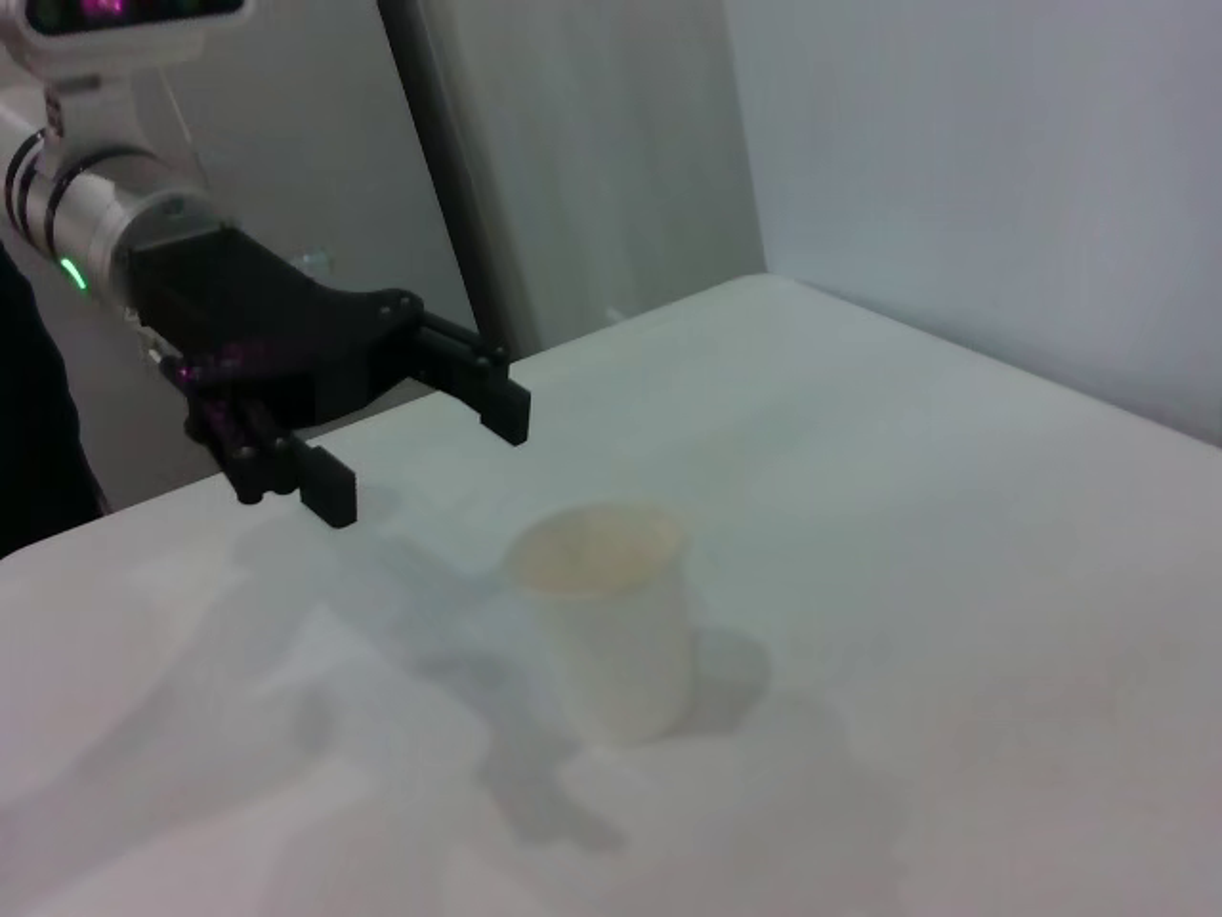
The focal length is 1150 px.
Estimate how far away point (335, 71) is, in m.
2.209
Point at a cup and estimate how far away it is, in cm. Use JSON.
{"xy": [602, 612], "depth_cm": 44.0}
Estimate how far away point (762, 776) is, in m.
0.450
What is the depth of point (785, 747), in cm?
46.1
